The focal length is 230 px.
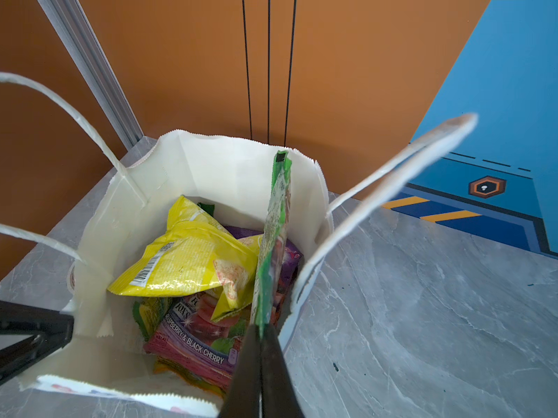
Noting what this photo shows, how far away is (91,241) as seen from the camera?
0.166 m

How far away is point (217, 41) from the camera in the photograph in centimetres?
35.8

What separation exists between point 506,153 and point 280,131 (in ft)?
1.102

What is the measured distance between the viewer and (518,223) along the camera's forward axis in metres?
0.433

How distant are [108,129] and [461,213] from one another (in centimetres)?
76.9

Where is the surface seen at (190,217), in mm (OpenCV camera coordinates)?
(-100, 9, 257)

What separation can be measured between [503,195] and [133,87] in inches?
28.44

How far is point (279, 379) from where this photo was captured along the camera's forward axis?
0.220 feet

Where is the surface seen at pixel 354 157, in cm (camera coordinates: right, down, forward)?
(13.6, -8.8, 44.1)

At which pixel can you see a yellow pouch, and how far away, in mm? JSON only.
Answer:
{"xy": [187, 260], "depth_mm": 210}

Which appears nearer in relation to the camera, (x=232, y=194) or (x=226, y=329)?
(x=226, y=329)

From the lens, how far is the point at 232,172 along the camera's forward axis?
0.250 m

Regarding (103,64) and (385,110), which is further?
(103,64)

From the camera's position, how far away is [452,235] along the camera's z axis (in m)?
0.478

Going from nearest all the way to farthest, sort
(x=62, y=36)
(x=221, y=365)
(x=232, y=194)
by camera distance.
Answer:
(x=221, y=365) < (x=232, y=194) < (x=62, y=36)

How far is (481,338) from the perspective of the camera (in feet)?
1.253

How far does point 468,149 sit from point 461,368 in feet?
0.964

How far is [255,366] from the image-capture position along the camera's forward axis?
71mm
